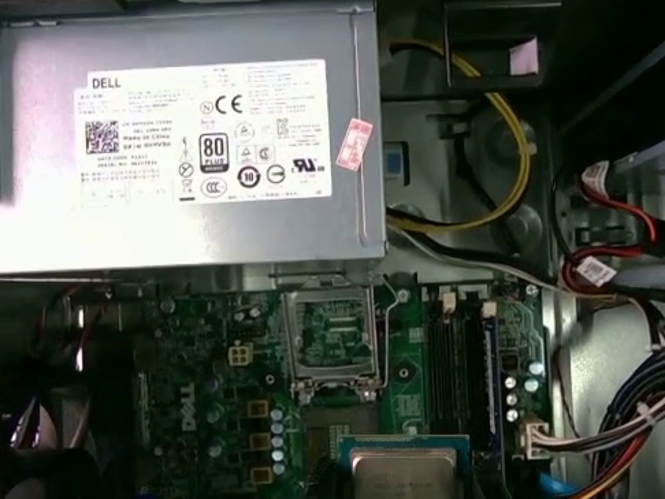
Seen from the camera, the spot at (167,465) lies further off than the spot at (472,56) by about 12.8 cm.
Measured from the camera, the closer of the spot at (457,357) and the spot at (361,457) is the spot at (361,457).
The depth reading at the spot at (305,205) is 16.6 cm.
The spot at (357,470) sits 14.8 cm from the camera.
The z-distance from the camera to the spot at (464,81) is 16.8 cm.
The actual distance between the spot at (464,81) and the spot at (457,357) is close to 17.4 cm.
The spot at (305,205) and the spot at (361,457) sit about 7.5 cm from each other.
